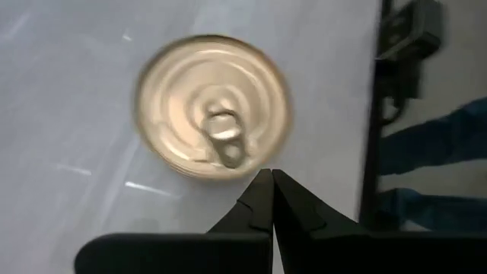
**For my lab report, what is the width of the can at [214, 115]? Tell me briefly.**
Approximately 8.4 cm.

